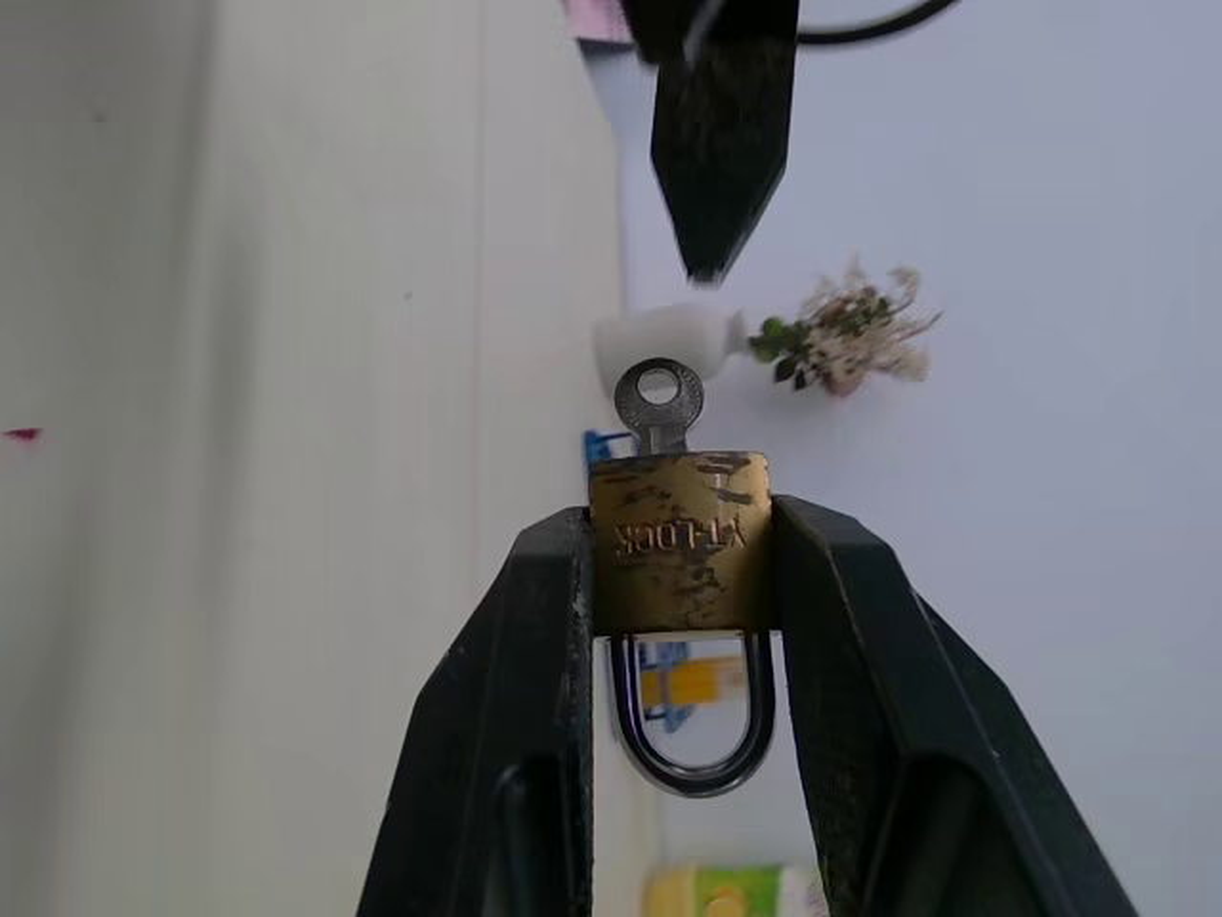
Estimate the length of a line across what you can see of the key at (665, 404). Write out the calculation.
Real size: about 1.3 cm
Opposite edges: (616, 410), (703, 401)
Size in the image = sqrt((703 - 616)^2 + (410 - 401)^2) = 87 px
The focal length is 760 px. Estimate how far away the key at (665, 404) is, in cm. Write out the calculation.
Depth = focal length * real size / size in the image = 760 * 1.3 / 87 = 11.4 cm
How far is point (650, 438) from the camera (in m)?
0.11
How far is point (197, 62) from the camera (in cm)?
21.8
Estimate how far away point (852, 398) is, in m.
0.73
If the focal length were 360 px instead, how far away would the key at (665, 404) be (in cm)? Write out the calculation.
Depth = focal length * real size / size in the image = 360 * 1.3 / 87 = 5.4 cm
